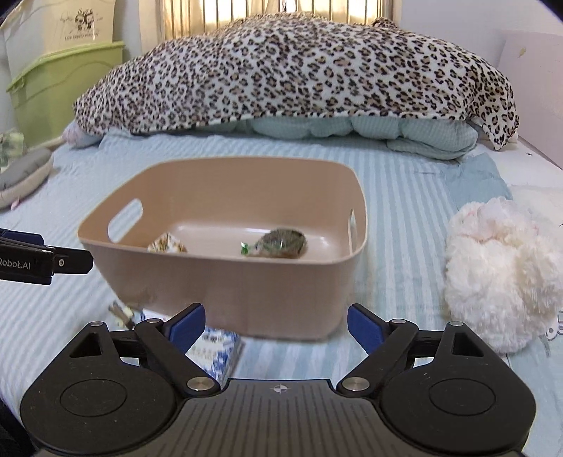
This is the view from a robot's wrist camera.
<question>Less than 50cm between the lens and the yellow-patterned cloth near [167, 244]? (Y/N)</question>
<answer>Y</answer>
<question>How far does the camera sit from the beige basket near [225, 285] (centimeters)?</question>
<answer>approximately 19.6cm</answer>
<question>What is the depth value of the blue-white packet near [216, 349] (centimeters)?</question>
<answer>approximately 22.4cm</answer>
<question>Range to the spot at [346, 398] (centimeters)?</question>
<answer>approximately 5.2cm</answer>
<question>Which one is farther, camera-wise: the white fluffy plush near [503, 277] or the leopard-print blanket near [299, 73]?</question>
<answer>the leopard-print blanket</answer>
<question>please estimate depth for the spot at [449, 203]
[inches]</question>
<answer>approximately 18.1in</answer>
